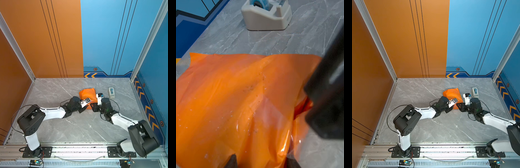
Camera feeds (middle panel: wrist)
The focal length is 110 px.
Left or right: which way must the jaws travel to line up with the white-grey tape dispenser at 266,15? Format: JSON -> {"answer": "right"}
How far does the arm still need to advance before the fingertips are even with the white-grey tape dispenser at 266,15, in inches? Format: JSON -> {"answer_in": 9.9}
